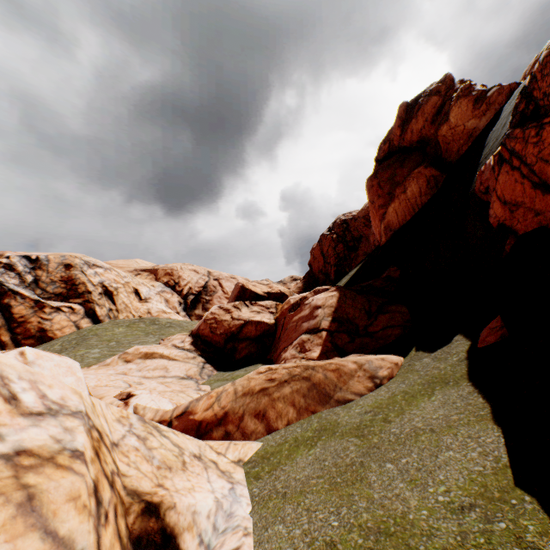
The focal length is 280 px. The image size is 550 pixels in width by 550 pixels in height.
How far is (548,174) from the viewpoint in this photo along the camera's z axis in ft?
21.7

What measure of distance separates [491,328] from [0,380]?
31.8 ft

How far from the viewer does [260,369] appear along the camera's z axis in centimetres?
947

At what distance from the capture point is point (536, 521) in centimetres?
319

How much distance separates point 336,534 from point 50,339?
41.0 meters

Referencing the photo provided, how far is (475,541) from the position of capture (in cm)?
321

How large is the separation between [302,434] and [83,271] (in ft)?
147

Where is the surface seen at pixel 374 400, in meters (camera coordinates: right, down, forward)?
(2.57, 3.26, 7.12)

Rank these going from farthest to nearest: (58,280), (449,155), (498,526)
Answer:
1. (58,280)
2. (449,155)
3. (498,526)

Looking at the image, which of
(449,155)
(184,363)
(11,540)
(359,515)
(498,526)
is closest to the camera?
(11,540)

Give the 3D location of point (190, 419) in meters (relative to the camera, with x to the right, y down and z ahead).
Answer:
(-2.42, 4.13, 7.85)

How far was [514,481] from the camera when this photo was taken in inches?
147

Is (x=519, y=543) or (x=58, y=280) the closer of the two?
(x=519, y=543)

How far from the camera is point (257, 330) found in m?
18.4

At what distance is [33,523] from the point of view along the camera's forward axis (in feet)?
6.47

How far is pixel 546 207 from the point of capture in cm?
703

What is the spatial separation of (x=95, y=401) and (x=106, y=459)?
3.03 feet

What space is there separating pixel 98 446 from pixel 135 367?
13783mm

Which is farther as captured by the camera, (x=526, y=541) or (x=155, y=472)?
(x=155, y=472)

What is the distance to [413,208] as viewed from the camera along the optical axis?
20.5m

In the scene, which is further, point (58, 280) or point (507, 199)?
point (58, 280)

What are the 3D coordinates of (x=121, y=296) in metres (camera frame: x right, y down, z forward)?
(-25.08, 3.44, 44.97)

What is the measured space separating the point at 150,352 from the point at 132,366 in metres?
1.32
